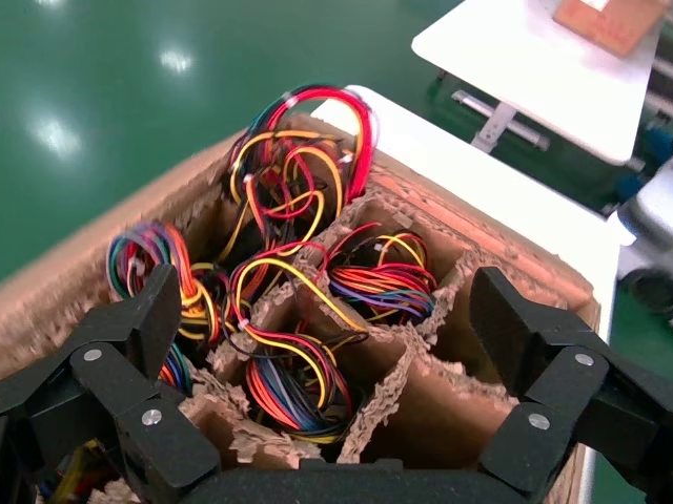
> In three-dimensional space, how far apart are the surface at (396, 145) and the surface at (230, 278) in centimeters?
64.3 cm.
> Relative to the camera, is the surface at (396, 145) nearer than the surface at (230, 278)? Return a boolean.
False
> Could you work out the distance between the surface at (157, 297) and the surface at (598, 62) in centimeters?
166.0 cm.
